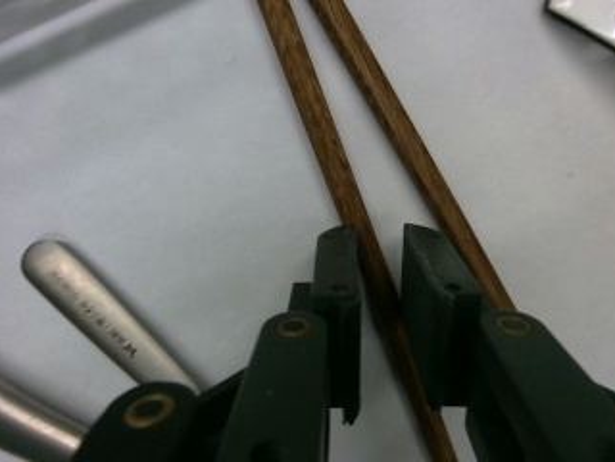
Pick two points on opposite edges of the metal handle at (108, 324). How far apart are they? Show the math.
True size ≈ 1.2 cm
Edges: (93, 340), (126, 307)
Size in pixels = √((126 - 93)² + (340 - 307)²) = 47 px
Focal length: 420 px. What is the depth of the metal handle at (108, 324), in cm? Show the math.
Distance from the camera = focal length × true size / size in pixels = 420 × 1.2 / 47 = 10.7 cm
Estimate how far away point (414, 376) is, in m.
0.11
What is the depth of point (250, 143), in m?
0.11
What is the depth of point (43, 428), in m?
0.10
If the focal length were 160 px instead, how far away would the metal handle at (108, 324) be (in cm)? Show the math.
Distance from the camera = focal length × true size / size in pixels = 160 × 1.2 / 47 = 4.1 cm
